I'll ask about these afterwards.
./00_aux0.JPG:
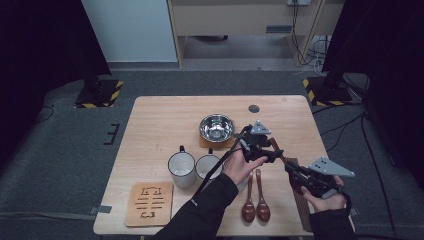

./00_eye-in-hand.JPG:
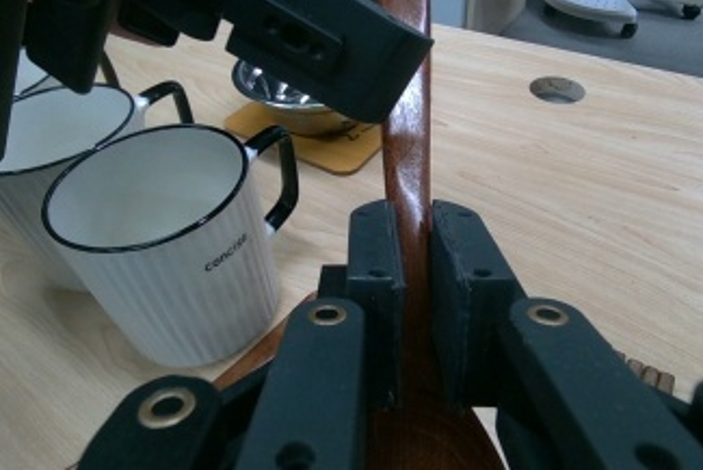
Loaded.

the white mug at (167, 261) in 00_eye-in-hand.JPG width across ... 86 millimeters
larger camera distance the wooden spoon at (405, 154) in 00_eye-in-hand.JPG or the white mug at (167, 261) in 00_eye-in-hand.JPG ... the white mug
